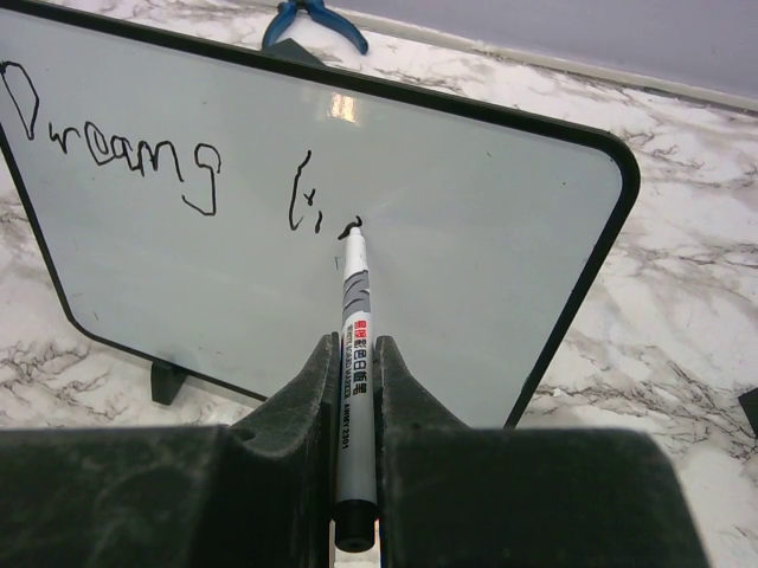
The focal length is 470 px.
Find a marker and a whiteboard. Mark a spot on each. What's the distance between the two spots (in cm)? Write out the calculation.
Marker: at (357, 468), depth: about 9.6 cm
Whiteboard: at (193, 174), depth: about 21.3 cm
Offset in the image plane: about 12.1 cm
Depth offset = 21.3 - 9.6 = 11.7 cm
Total distance = sqrt(offset in the image plane^2 + depth offset^2) = sqrt(12.1^2 + 11.7^2) = 16.8 cm
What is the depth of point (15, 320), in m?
0.35
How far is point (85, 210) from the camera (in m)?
0.24
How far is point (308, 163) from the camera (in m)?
0.20
